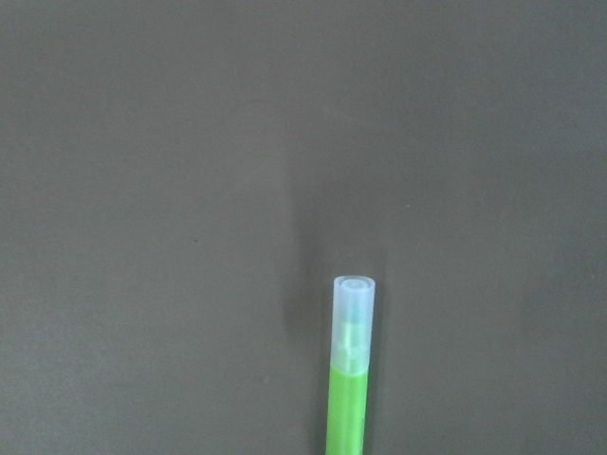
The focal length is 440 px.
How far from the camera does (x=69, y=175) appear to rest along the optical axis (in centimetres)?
16.0

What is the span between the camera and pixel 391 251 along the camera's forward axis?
0.567 feet

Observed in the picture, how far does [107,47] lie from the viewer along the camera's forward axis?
0.490 feet

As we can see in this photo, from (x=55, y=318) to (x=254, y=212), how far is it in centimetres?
9.0

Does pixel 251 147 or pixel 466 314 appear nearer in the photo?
pixel 251 147

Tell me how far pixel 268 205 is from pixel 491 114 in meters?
0.088

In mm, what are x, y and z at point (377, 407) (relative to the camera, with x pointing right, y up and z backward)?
(32, -77, -191)

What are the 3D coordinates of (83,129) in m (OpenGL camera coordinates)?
(-0.078, 0.036, -0.156)

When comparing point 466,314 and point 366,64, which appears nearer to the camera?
point 366,64

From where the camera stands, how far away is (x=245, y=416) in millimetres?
191

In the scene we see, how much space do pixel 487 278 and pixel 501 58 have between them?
0.083 m

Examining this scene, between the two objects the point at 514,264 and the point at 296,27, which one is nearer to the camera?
the point at 296,27

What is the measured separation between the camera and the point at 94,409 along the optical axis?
0.186 metres

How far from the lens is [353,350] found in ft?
0.565

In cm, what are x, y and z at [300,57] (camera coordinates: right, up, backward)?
(-0.1, 6.0, -15.3)

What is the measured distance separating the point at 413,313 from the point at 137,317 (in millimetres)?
111

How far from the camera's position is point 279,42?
151 mm

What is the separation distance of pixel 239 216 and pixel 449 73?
92mm

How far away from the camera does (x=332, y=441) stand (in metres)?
0.187

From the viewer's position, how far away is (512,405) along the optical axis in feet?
0.638

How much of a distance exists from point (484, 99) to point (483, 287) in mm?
74
